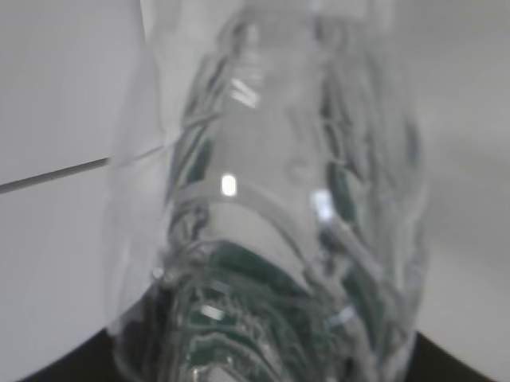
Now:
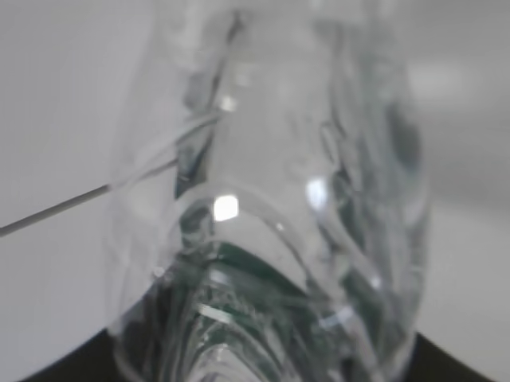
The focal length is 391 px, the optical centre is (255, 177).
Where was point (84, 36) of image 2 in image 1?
[47, 14]
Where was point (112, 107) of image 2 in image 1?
[66, 92]
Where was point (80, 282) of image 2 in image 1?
[3, 275]
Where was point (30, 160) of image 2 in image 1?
out of view
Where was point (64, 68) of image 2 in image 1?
[19, 44]
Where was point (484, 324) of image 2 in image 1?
hidden
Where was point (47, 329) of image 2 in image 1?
out of view
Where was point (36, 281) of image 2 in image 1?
out of view
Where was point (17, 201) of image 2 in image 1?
out of view
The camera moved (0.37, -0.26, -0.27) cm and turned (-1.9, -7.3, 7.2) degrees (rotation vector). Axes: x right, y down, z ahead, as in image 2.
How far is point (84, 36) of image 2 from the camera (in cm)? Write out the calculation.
Match in image 1: (47, 14)
Lens distortion: small
Corrected for the turn = (47, 14) rotated by (1.9, 7.3, -7.2) degrees = (87, 32)
Shift in y = 32 - 36 = -4 px, too small to triangulate
Estimated depth: about 35.8 cm
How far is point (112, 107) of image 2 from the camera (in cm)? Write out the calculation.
Match in image 1: (66, 92)
Lens distortion: small
Corrected for the turn = (66, 92) rotated by (1.9, 7.3, -7.2) degrees = (114, 103)
Shift in y = 103 - 107 = -4 px, too small to triangulate
Estimated depth: about 38.0 cm
